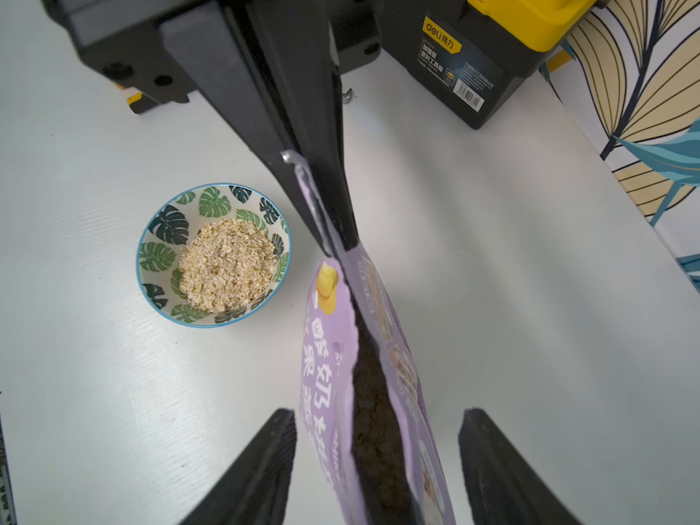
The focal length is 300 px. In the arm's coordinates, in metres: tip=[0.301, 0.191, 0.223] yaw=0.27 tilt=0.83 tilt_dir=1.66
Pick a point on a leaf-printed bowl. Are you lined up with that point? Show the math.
Leaf-printed bowl: pixel (202, 205)
Going straight down, the gripper lands at: (336, 386)
Offset right in the image ≈ -0.137 m
Offset up in the image ≈ 0.147 m
Image right, in the arm's axes = (cos(yaw), sin(yaw)) = (cos(0.27), sin(0.27)) = (0.964, 0.267)
Image up, in the arm's axes = (-sin(yaw), cos(yaw)) = (-0.267, 0.964)
Move = offset right * image right + offset up * image up = -0.137 * (0.964, 0.267) + 0.147 * (-0.267, 0.964) = (-0.171, 0.105) m
Goal = tip + move = (0.301, 0.191) + (-0.171, 0.105) = (0.130, 0.296) m
Distance to move = sqrt((-0.171)^2 + 0.105^2) = 0.201 m
Lined up (within 0.02 m)? 0.201 >= 0.02, so no
